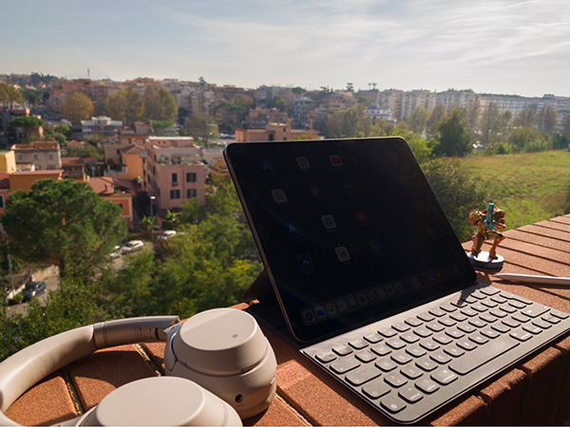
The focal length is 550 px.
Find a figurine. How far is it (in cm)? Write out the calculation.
Pixel: (486, 232)
Opposite edges: (485, 267), (489, 203)
Span in the image = sqrt((489 - 485)^2 + (267 - 203)^2) = 64 px
True span: about 8.4 cm
Distance from the camera = focal length * true span / span in the image = 550 * 8.4 / 64 = 72.2 cm
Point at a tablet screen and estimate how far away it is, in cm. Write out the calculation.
Pixel: (345, 230)
Opposite edges: (225, 154), (451, 290)
Span in the image = sqrt((451 - 225)^2 + (290 - 154)^2) = 264 px
True span: about 30.6 cm
Distance from the camera = focal length * true span / span in the image = 550 * 30.6 / 264 = 63.8 cm
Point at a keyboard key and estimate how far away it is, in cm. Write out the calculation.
Pixel: (483, 355)
Opposite edges: (453, 370), (514, 340)
Span in the image = sqrt((514 - 453)^2 + (370 - 340)^2) = 68 px
True span: about 7.4 cm
Distance from the camera = focal length * true span / span in the image = 550 * 7.4 / 68 = 59.9 cm
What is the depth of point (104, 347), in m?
0.598
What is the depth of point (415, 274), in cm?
65.5
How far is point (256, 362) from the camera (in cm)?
56.0
